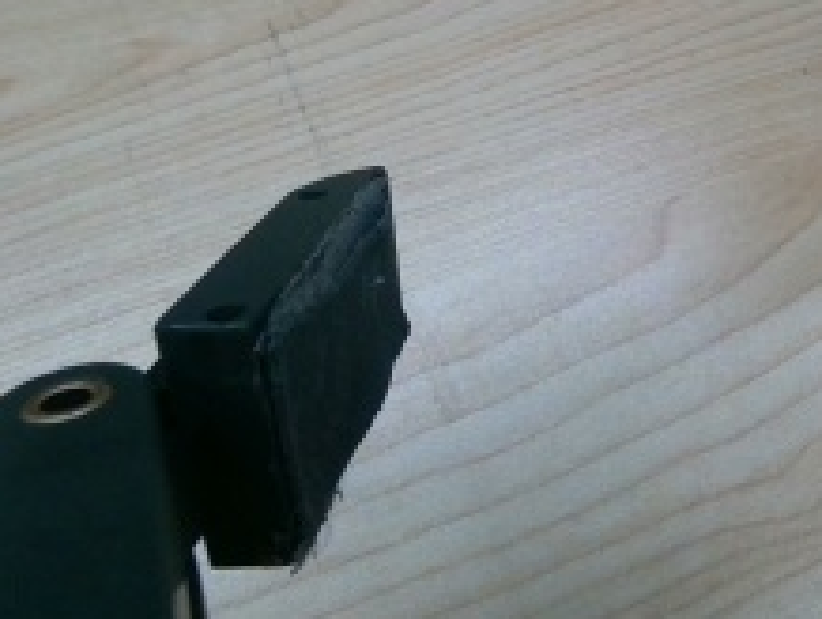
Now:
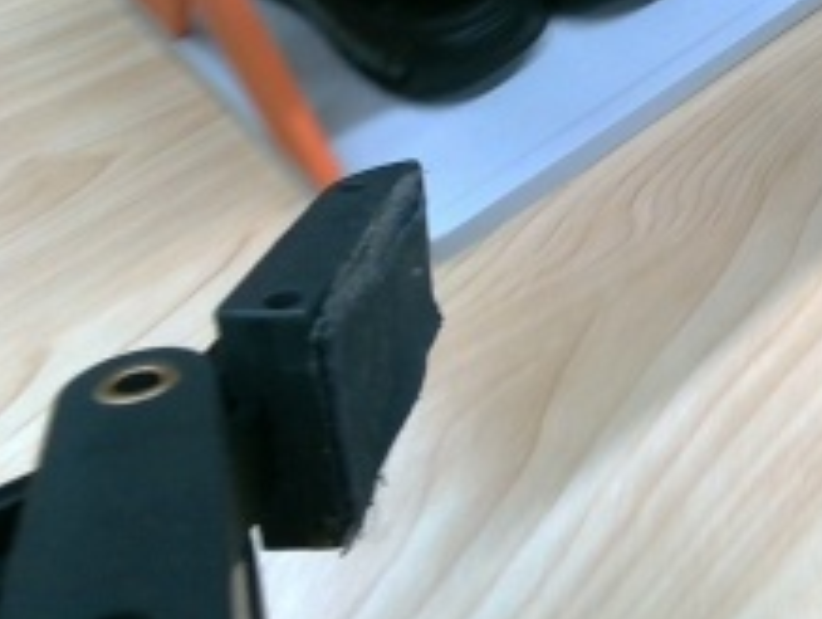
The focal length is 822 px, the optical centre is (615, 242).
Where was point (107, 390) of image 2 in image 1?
on the gripper
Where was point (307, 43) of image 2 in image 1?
out of view
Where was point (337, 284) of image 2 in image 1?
on the gripper
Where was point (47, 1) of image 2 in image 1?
out of view
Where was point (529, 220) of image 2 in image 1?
out of view
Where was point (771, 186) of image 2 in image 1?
out of view
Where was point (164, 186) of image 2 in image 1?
out of view
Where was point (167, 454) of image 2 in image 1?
on the gripper
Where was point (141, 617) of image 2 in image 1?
on the gripper
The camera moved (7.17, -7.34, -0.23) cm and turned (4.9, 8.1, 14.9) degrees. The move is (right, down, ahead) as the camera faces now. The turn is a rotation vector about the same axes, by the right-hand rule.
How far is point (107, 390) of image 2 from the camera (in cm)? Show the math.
Same point in image 1: it moves with the camera, so can't triangulate
Depth: about 7.1 cm
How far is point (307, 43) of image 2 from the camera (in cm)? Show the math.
Same point in image 1: out of view, so can't triangulate
Depth: about 30.6 cm
